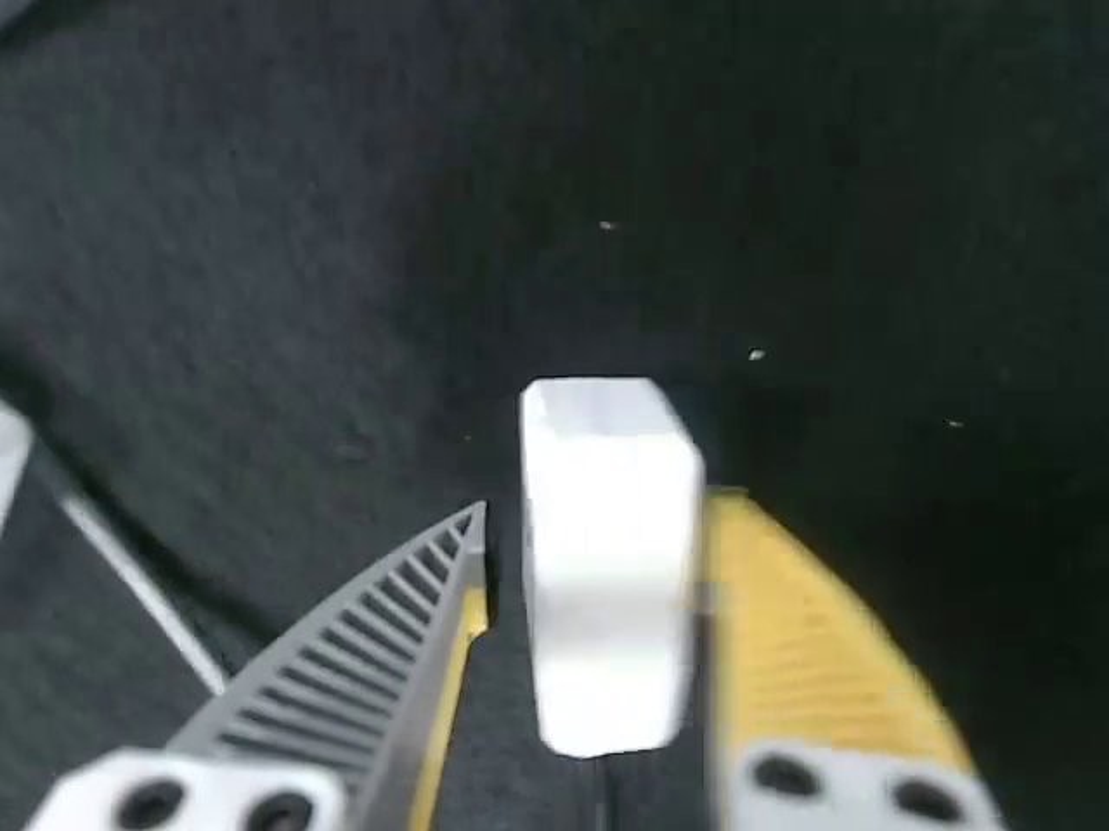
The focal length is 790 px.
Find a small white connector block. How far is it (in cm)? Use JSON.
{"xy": [614, 471], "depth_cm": 10.0}
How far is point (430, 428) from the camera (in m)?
0.131
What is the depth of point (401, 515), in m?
0.135
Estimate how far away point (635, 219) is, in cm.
12.2
